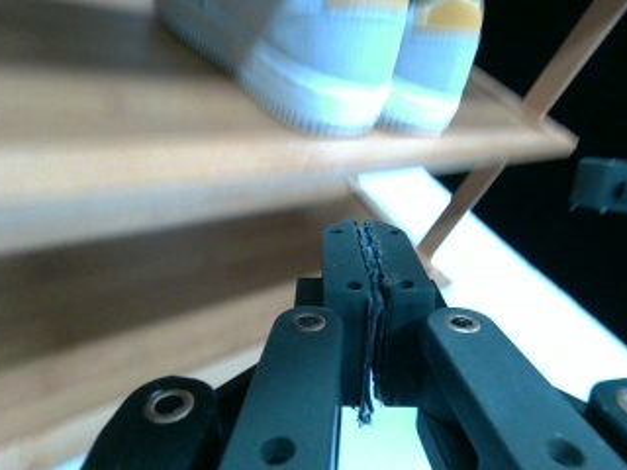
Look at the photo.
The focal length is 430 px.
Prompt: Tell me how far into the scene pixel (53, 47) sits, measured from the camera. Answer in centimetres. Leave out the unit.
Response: 16.6

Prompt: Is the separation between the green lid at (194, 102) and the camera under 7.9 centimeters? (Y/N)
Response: no green lid visible

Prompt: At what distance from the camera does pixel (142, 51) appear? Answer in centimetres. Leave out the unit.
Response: 19.0

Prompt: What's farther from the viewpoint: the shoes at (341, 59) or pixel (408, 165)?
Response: pixel (408, 165)

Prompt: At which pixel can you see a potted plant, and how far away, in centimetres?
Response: no potted plant in this image

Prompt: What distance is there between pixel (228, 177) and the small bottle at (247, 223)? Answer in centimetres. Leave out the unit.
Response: can't see any small bottle

